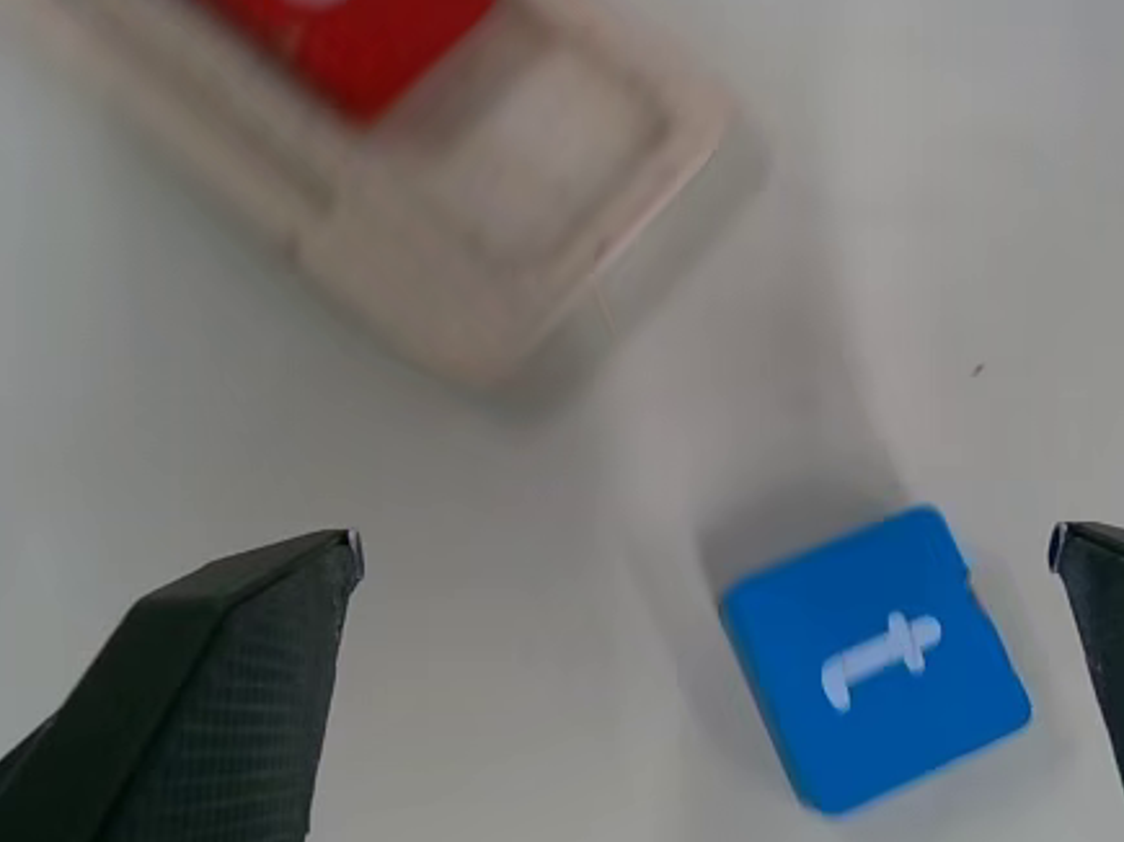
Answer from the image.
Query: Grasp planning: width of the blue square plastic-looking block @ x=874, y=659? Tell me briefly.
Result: In reality, the blue square plastic-looking block @ x=874, y=659 is 3 centimeters wide.
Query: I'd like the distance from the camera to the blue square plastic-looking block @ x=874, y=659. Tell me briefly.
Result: In camera coordinates, the blue square plastic-looking block @ x=874, y=659 has a depth of 13 centimeters.
